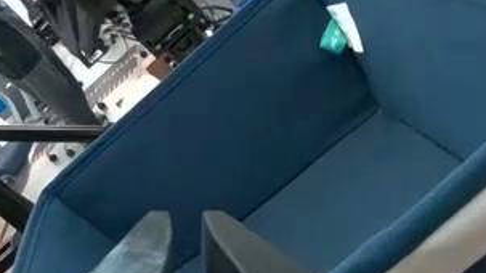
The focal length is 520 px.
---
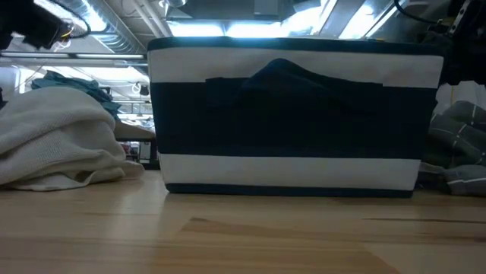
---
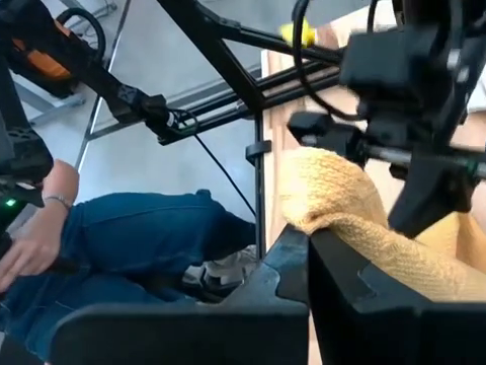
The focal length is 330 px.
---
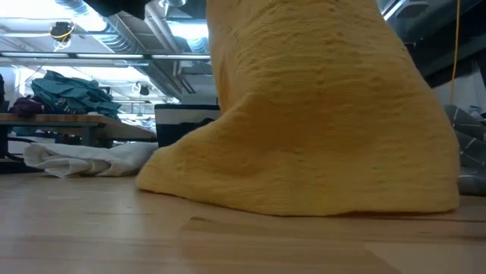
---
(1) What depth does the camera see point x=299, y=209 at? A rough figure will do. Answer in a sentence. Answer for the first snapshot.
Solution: Point x=299, y=209 appears at a camera distance of 413 millimetres.
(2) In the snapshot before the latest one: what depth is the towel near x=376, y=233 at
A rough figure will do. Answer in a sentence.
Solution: The towel near x=376, y=233 has a depth from the camera of 109 millimetres.
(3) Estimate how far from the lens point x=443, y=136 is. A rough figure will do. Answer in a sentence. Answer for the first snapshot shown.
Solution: Looking through the camera, point x=443, y=136 is about 345 millimetres away.
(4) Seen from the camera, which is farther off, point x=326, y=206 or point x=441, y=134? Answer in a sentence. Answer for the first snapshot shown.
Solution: For point x=326, y=206 versus point x=441, y=134, the deeper object is point x=326, y=206.
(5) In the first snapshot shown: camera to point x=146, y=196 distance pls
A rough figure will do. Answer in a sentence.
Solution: The distance between the lens and point x=146, y=196 is 427 millimetres.
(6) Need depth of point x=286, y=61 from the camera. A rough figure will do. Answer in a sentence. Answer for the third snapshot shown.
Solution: Point x=286, y=61 sits 706 millimetres from the camera.
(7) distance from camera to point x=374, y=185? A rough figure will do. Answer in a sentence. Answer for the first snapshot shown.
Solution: The range from the camera to point x=374, y=185 is 378 millimetres.
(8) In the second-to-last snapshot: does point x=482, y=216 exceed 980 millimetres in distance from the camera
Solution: No
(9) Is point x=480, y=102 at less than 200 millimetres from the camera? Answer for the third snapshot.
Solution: No
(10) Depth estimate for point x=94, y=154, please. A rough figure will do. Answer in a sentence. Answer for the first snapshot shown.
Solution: The estimated depth of point x=94, y=154 from the camera is 412 millimetres.
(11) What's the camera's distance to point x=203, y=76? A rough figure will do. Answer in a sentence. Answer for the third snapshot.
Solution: In camera coordinates, point x=203, y=76 has a depth of 2089 millimetres.
